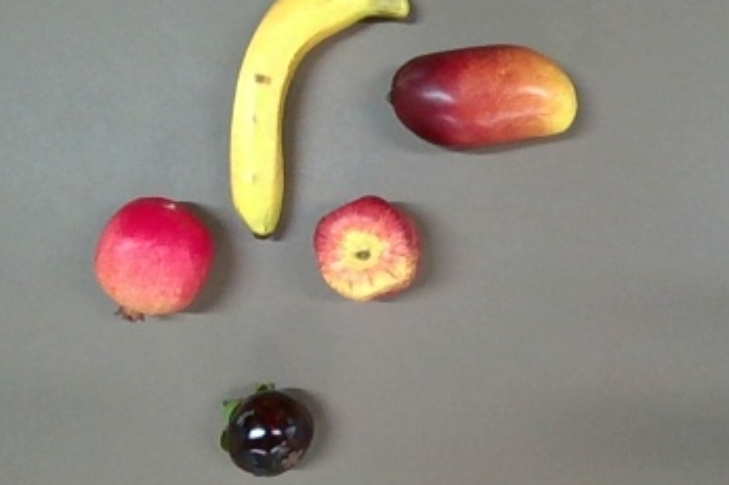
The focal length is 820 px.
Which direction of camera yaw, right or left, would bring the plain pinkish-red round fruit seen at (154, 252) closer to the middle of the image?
Left
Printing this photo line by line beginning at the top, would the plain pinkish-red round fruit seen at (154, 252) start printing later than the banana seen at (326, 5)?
Yes
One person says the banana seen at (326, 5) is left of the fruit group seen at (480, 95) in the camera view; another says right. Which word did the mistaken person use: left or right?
Right
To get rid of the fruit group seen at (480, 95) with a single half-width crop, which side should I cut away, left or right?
Right
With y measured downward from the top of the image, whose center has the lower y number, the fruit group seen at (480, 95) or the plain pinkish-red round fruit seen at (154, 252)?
The fruit group
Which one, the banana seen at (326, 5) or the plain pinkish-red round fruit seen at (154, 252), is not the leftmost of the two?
The banana
